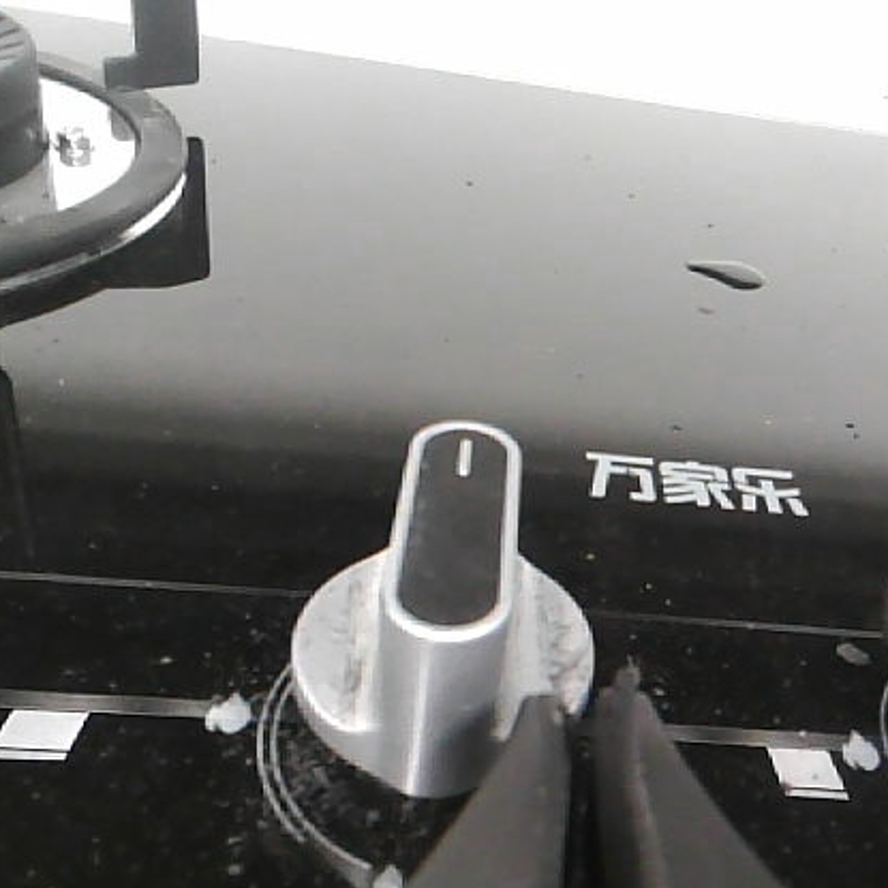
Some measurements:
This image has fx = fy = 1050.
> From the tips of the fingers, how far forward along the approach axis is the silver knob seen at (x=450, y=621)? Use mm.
15
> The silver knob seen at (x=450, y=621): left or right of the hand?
left
